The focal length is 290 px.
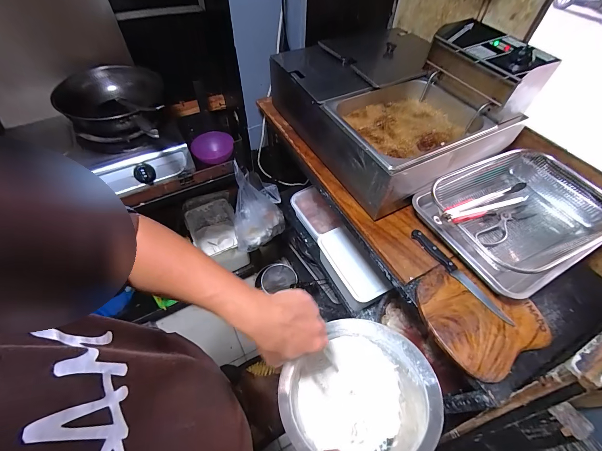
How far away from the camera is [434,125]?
73.5 cm

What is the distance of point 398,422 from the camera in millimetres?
562

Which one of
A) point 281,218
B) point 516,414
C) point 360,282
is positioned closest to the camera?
point 516,414

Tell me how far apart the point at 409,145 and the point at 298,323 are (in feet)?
1.655

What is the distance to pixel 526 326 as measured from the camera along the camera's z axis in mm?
537

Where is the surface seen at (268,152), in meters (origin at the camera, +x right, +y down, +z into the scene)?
(-0.134, -0.301, 1.180)

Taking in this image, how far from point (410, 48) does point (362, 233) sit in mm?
551

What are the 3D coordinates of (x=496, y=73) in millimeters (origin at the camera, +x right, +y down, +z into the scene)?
(442, -345, 651)

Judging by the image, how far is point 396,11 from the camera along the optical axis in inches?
40.22

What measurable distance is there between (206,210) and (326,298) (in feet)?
2.471

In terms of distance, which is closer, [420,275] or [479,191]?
[420,275]

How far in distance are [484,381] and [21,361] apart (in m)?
0.605

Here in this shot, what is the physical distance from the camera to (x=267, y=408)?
4.139 ft

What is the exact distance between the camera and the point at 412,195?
678mm

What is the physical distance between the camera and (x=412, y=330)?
86.3 cm

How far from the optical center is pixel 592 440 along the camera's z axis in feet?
3.468

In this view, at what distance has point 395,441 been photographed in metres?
0.545

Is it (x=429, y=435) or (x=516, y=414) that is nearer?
(x=429, y=435)

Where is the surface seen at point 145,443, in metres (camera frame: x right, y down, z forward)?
(-0.140, 0.196, 0.259)

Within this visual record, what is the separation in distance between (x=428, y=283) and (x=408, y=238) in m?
0.111

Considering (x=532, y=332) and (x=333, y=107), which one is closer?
(x=532, y=332)

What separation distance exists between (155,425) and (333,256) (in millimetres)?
748

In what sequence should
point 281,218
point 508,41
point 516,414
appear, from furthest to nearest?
point 281,218 → point 508,41 → point 516,414
